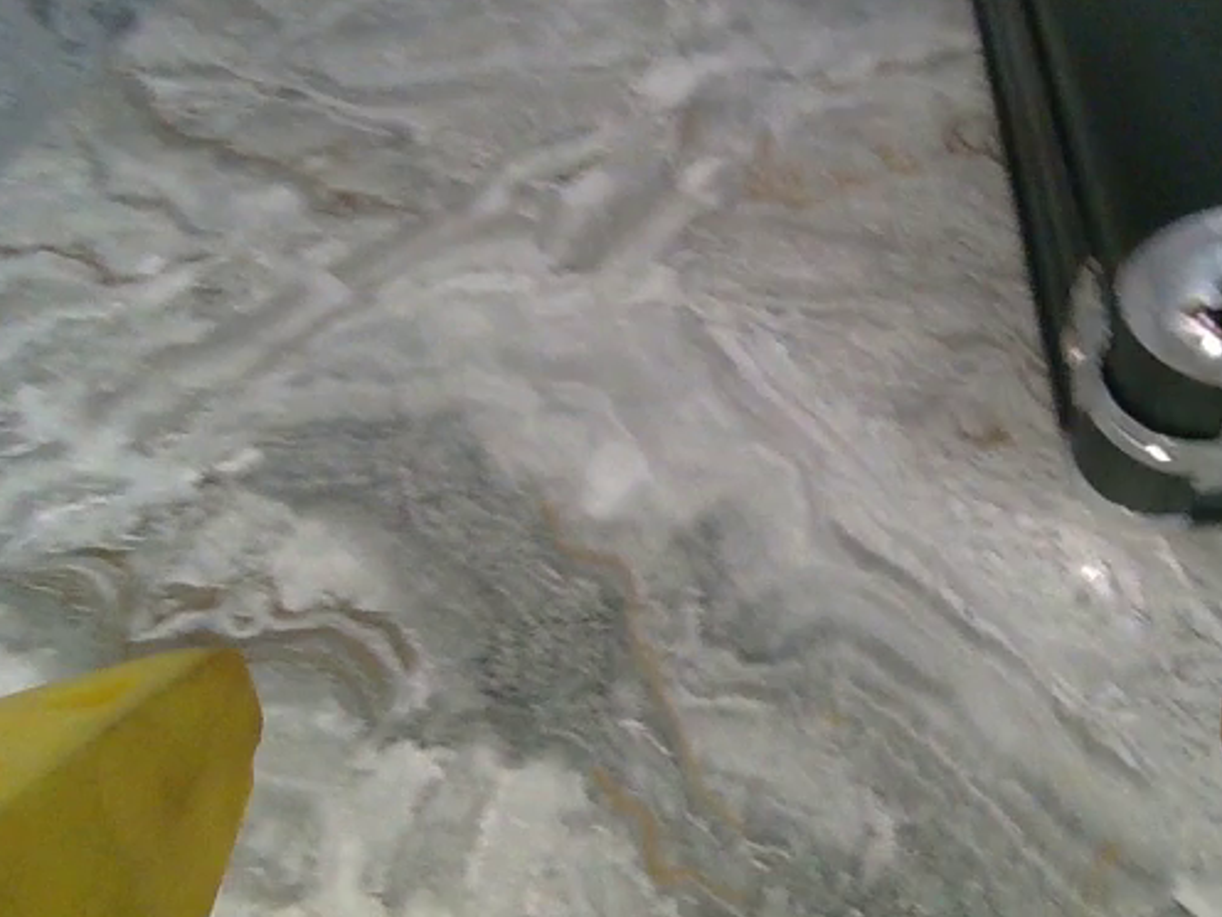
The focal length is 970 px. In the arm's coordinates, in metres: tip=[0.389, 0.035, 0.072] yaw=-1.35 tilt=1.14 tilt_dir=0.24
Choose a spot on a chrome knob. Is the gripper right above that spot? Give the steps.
Chrome knob: pixel (1210, 297)
Spot straight below the gripper: (737, 824)
Gap right in the picture ≈ 0.058 m
Gap up in the picture ≈ 0.042 m
Picture right, in the arm's axes = (cos(yaw), sin(yaw)) = (cos(-1.35), sin(-1.35)) = (0.219, -0.976)
Picture up, in the arm's axes = (-sin(yaw), cos(yaw)) = (0.976, 0.219)
Move = gap right × picture right + gap up × picture up = 0.058 × (0.219, -0.976) + 0.042 × (0.976, 0.219) = (0.054, -0.047) m
Target = tip + move = (0.389, 0.035) + (0.054, -0.047) = (0.443, -0.012) m
Length of the move = √(0.054² + (-0.047)²) = 0.072 m
Lined up (within 0.02 m)? 0.072 ≥ 0.02, so no
